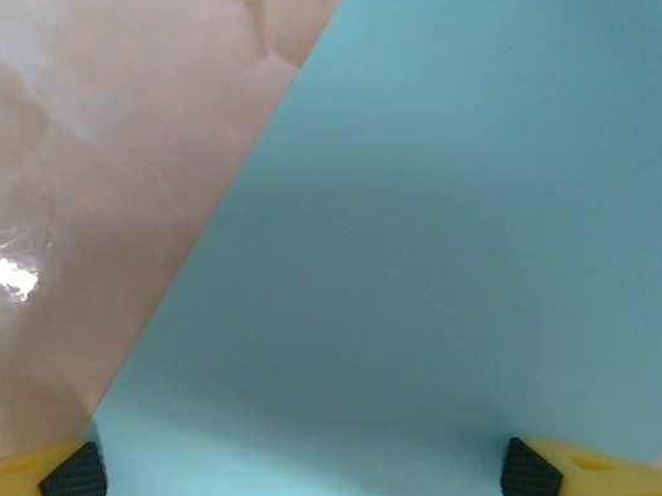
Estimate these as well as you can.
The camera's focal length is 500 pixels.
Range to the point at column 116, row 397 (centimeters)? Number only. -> 8.5
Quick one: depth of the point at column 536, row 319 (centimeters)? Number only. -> 8.9
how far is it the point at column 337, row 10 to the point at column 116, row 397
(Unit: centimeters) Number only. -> 7.2
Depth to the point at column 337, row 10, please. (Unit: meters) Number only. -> 0.073
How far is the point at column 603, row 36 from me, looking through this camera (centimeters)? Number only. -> 7.8
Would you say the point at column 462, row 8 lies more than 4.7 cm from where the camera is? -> Yes
